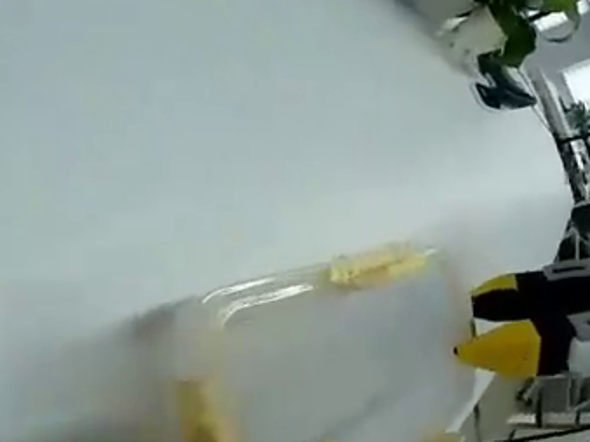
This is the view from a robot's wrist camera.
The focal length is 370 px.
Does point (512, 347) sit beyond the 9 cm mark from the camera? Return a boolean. true
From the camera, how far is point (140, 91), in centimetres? 19 cm
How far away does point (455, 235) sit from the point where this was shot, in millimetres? 376 mm
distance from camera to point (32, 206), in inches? 6 in
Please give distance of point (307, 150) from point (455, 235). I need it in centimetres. 21 cm
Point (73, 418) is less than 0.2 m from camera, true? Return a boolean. true
